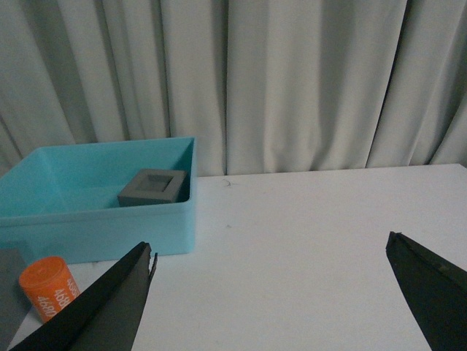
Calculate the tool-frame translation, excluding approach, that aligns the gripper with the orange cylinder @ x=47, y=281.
21.1 cm left, 18.3 cm down

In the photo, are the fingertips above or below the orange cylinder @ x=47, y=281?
above

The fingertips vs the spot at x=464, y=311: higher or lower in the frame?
higher

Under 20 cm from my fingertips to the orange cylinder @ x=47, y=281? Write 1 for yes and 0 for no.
0

